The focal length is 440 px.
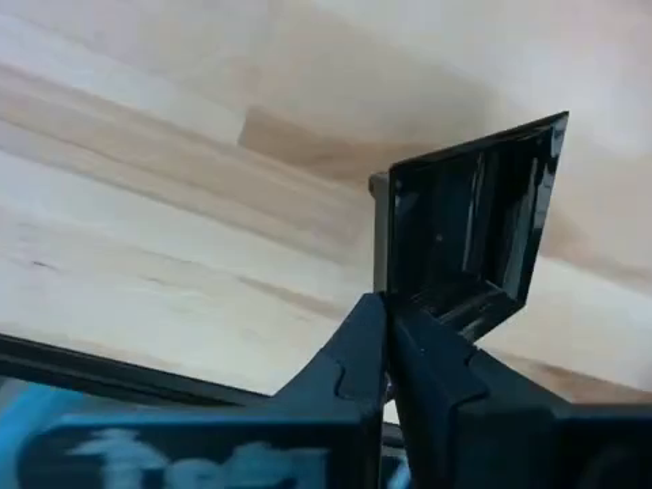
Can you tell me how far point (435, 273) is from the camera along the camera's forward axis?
124 mm

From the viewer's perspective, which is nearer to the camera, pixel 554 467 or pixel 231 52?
pixel 554 467

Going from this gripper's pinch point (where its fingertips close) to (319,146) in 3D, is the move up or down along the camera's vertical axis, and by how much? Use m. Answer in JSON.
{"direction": "up", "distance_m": 0.048}

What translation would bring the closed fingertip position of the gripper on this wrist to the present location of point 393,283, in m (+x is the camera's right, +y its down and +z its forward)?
(0.001, -0.008, 0.008)

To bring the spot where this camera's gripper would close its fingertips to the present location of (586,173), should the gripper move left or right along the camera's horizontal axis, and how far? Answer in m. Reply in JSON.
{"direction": "right", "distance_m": 0.068}

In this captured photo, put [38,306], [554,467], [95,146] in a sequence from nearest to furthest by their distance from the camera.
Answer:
1. [554,467]
2. [95,146]
3. [38,306]

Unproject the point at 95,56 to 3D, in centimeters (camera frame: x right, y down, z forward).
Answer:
(-6.3, -5.2, 12.5)

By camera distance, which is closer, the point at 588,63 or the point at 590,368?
the point at 588,63

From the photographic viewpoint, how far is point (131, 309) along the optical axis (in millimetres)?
168

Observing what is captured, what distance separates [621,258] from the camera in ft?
0.510

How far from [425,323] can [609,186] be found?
98 mm

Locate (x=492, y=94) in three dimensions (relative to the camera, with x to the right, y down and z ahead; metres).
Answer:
(0.049, -0.044, 0.128)

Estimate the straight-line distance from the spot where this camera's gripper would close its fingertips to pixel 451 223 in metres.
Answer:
0.031

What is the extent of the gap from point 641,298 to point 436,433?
0.141 metres

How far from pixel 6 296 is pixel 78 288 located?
0.087ft

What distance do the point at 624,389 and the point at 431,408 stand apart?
167mm

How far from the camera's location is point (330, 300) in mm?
165

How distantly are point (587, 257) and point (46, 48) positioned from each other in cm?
18.3

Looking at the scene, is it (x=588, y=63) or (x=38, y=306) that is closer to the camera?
(x=588, y=63)

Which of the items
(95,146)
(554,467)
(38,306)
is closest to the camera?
(554,467)

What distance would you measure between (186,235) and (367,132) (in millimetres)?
69

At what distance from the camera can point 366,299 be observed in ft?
0.337

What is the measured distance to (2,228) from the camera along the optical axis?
152 millimetres

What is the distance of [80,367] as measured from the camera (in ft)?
0.590

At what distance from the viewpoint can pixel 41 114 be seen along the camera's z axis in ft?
0.437

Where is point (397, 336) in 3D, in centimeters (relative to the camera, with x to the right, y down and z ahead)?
(1.5, 1.9, 9.1)

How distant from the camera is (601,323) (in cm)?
17.1
